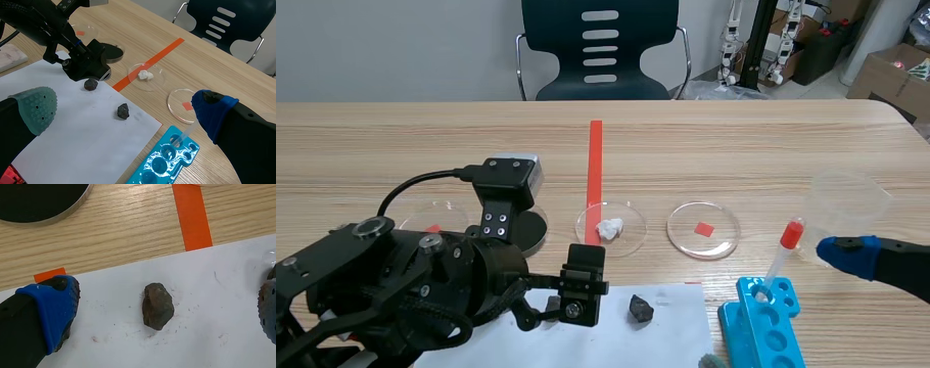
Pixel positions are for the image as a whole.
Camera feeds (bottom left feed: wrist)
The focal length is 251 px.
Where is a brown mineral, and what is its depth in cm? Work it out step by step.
Pixel: (158, 306)
Endpoints: (158, 282), (158, 330)
Size in the image = 330 − 282 = 48 px
Physical size ≈ 3.0 cm
Distance from the camera = focal length × physical size / size in the image = 251 × 3.0 / 48 = 15.7 cm
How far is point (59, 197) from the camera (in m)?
0.154
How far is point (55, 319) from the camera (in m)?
0.100
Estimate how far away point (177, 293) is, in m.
0.171
